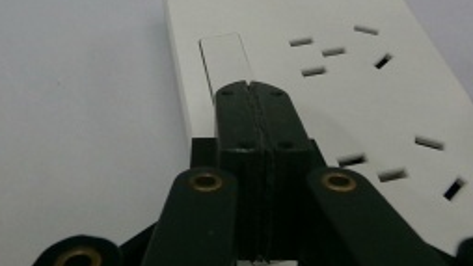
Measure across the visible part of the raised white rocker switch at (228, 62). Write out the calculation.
True size ≈ 1.3 cm
Endpoints: (206, 69), (246, 58)
Size in the image = √((246 - 206)² + (69 - 58)²) = 41 px
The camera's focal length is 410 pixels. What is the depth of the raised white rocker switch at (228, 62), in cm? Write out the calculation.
Distance = focal length × true size / size in the image = 410 × 1.3 / 41 = 13.0 cm
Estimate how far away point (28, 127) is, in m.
0.146
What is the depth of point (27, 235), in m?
0.124
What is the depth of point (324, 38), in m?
0.135
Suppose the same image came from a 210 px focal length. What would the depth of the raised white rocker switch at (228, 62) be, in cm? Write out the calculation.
Distance = focal length × true size / size in the image = 210 × 1.3 / 41 = 6.7 cm
